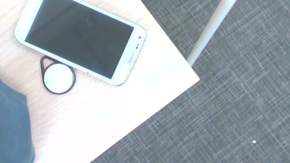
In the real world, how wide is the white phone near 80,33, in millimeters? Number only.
67
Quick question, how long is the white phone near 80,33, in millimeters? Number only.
127
